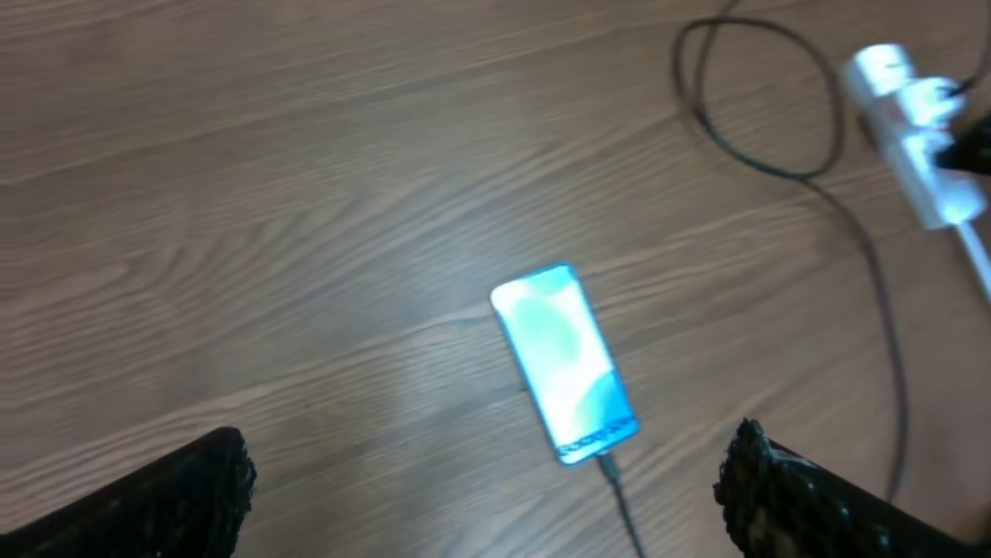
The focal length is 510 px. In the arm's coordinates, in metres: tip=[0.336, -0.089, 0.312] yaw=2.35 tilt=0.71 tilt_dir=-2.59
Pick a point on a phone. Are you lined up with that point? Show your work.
Phone: at (542, 307)
Where the gripper would land, going straight down: (417, 412)
Offset right in the image ≈ 0.102 m
Offset up in the image ≈ 0.088 m
Image right, in the arm's axes = (cos(yaw), sin(yaw)) = (cos(2.35), sin(2.35)) = (-0.703, 0.711)
Image up, in the arm's axes = (-sin(yaw), cos(yaw)) = (-0.711, -0.703)
Move = offset right × image right + offset up × image up = 0.102 × (-0.703, 0.711) + 0.088 × (-0.711, -0.703) = (-0.134, 0.011) m
Goal = tip + move = (0.336, -0.089) + (-0.134, 0.011) = (0.202, -0.078) m
Distance to move = √((-0.134)² + 0.011²) = 0.134 m
Lined up (within 0.02 m)? 0.134 ≥ 0.02, so no
